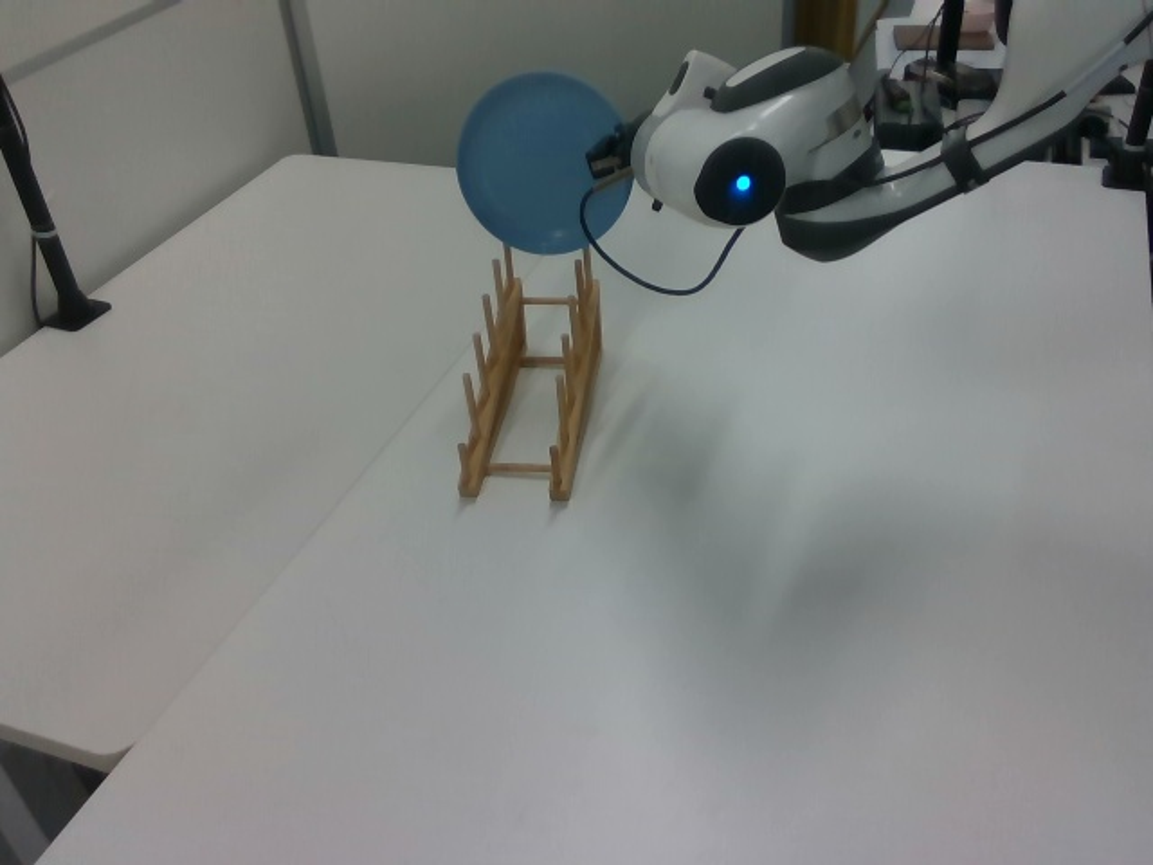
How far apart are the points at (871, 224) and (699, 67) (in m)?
0.207
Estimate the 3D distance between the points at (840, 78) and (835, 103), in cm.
2.2
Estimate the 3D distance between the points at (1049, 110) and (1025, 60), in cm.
4.4
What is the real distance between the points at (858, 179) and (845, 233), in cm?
4.6
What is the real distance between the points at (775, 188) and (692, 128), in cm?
8.7
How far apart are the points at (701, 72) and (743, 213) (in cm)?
17.7
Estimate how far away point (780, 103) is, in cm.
87.4
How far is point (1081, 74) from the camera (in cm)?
82.1
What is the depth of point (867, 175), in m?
0.916
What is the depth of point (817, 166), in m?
0.904
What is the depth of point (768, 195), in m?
0.865
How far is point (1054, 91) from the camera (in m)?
0.834
